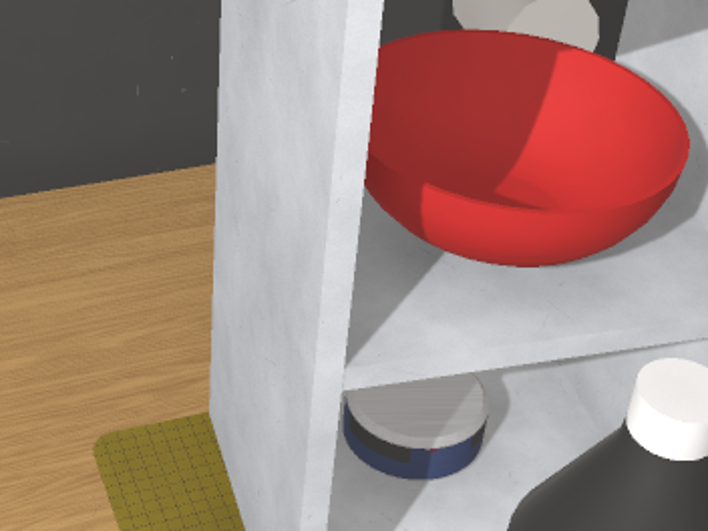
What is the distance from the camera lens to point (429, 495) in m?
0.773

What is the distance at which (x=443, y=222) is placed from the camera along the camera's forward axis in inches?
23.17

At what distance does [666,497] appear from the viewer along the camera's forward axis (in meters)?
0.413

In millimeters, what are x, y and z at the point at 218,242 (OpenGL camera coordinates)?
(-74, 13, -743)

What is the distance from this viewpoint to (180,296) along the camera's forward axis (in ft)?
3.025

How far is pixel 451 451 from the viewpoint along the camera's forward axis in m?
0.768

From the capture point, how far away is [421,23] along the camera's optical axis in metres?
1.101

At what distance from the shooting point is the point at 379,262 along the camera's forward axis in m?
0.636

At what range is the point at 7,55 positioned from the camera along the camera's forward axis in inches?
38.09

